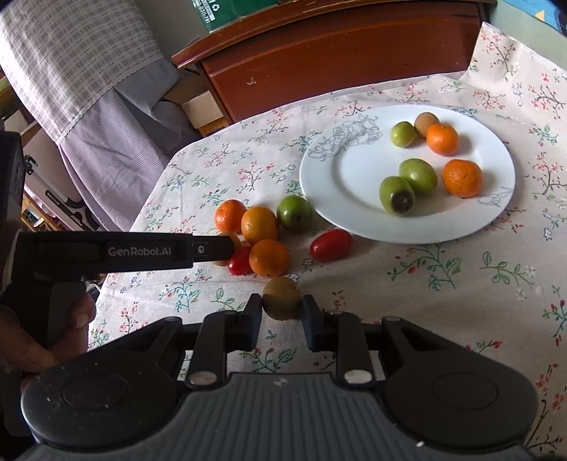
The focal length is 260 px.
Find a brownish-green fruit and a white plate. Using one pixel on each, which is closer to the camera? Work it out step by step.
Brownish-green fruit: at (280, 295), depth ≈ 13.9 cm
White plate: at (345, 165), depth ≈ 24.7 cm
Depths: 13.9 < 24.7
Closer to the camera: brownish-green fruit
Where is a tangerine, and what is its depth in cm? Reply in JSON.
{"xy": [461, 176], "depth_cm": 15.5}
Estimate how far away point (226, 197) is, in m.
0.30
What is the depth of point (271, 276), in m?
0.19
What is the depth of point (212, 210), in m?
0.30
